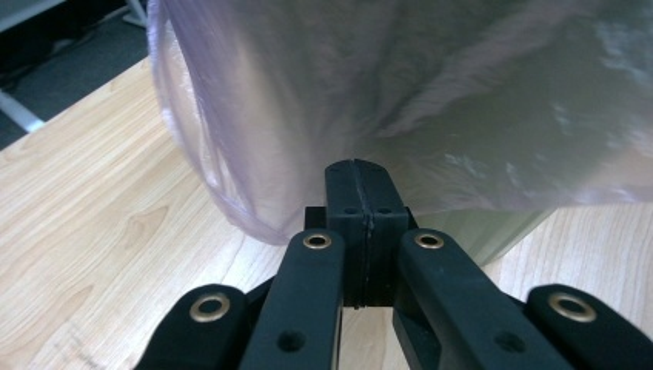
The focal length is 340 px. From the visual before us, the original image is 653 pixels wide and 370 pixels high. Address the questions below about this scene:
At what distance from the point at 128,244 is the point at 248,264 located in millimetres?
87

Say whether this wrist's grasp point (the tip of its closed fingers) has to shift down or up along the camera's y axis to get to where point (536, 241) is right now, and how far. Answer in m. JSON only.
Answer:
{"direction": "down", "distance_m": 0.027}

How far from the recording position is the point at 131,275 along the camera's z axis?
210 millimetres

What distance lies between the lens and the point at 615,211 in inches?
8.18

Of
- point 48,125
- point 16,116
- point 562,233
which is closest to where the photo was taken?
point 562,233

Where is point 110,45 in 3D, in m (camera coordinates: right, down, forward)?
(-1.108, -0.715, 1.695)

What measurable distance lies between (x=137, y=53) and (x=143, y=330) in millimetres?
1814

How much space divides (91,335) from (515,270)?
0.807ft

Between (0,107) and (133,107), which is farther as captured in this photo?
(0,107)

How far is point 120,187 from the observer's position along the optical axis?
25.6 cm

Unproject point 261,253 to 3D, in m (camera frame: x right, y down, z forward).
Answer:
(-0.042, 0.043, 0.212)

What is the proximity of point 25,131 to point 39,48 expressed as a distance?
575 millimetres

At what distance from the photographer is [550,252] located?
197mm

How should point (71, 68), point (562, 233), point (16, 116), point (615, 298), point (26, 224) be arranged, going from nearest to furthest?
1. point (615, 298)
2. point (562, 233)
3. point (26, 224)
4. point (16, 116)
5. point (71, 68)

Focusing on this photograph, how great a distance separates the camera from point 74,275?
0.214 meters

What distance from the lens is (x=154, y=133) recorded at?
291 mm

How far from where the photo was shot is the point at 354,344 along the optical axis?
0.175m

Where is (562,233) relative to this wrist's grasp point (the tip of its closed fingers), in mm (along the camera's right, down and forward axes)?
(135, 22, 90)

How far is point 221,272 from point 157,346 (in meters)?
0.164

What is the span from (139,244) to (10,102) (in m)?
1.727

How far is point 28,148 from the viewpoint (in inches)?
11.55

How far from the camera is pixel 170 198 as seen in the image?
245mm

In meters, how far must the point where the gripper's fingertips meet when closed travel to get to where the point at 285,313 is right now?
0.063

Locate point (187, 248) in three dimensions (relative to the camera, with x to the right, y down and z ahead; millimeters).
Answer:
(-91, 42, 218)

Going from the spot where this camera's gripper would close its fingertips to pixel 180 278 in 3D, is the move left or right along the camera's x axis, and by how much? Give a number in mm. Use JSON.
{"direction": "left", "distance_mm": 100}

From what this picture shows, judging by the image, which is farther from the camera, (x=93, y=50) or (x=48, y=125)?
(x=93, y=50)
